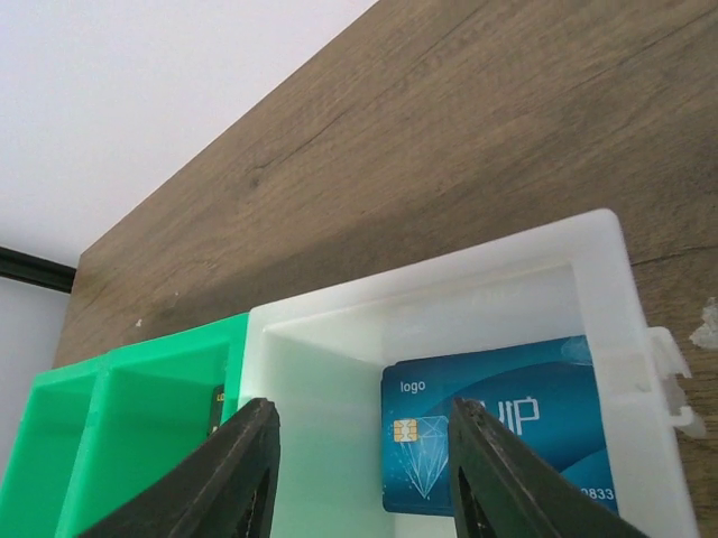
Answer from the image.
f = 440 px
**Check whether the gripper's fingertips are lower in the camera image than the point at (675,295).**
Yes.

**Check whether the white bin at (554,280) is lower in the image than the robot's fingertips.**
No.

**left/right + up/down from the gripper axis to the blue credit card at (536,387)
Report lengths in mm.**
Move 58 mm right and 26 mm down.

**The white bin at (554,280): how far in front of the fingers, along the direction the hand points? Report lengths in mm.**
25 mm or so.

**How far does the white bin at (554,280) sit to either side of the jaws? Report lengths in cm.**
Close to 4.7 cm right.

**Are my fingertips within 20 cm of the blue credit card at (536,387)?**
yes

